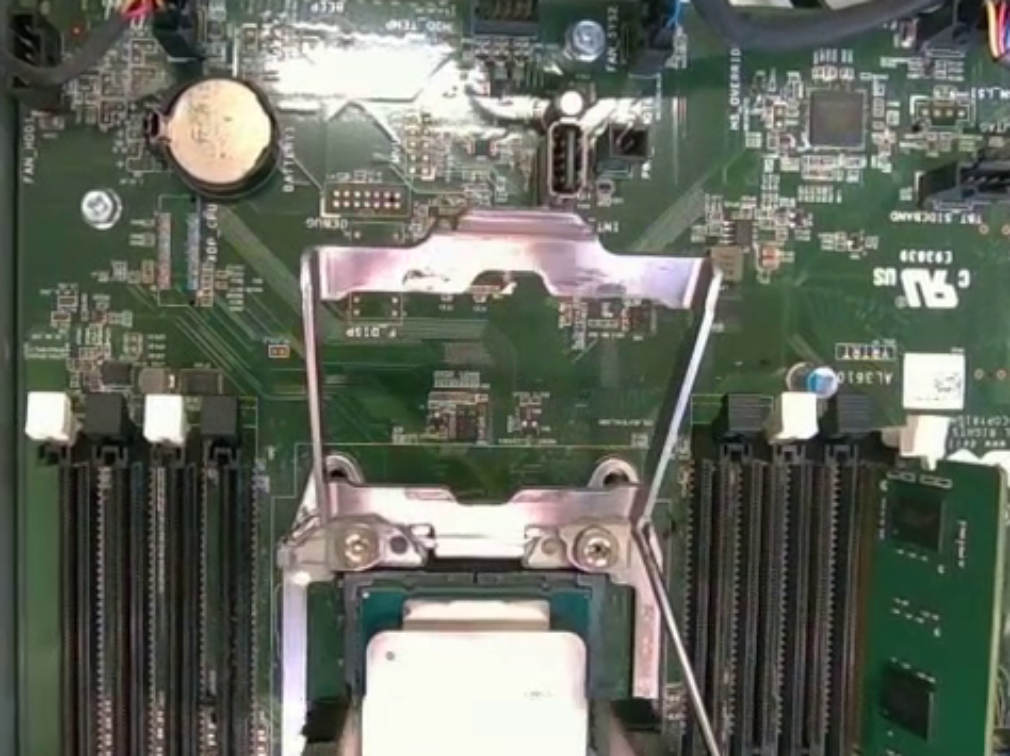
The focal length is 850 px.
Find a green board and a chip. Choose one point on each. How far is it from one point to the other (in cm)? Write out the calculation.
Green board: pixel (934, 601), depth ≈ 15.0 cm
Chip: pixel (834, 107), depth ≈ 17.0 cm
Gap across the image ≈ 9.6 cm
Depth gap = 17.0 - 15.0 = 2.0 cm
Total distance = √(gap across the image² + depth gap²) = √(9.6² + 2.0²) = 9.8 cm
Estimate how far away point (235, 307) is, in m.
0.166
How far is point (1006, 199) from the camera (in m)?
0.170
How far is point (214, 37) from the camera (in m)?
0.165
